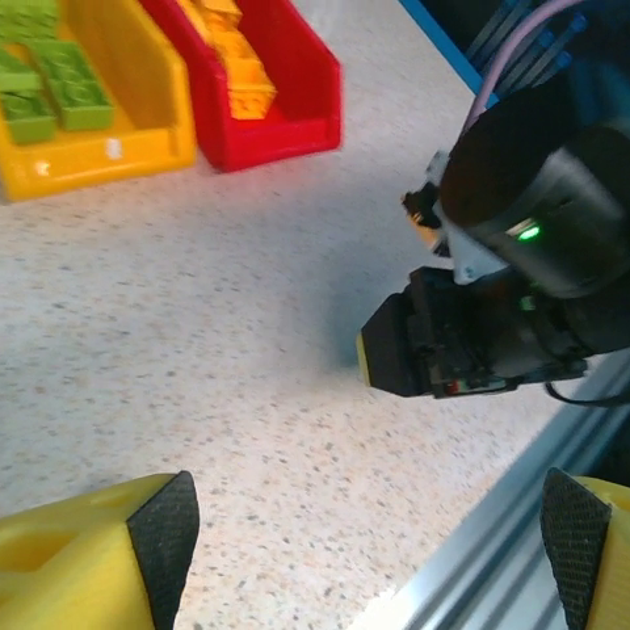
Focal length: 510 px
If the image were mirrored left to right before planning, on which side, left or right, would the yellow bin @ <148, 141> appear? Right
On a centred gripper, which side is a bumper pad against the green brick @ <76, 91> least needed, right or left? Right
